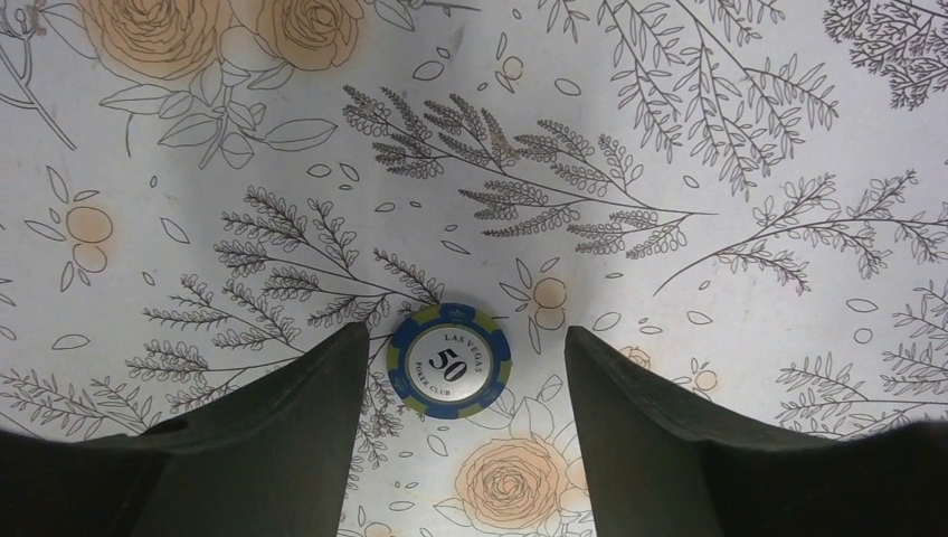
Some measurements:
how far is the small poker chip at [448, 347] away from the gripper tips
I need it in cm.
0.9 centimetres.
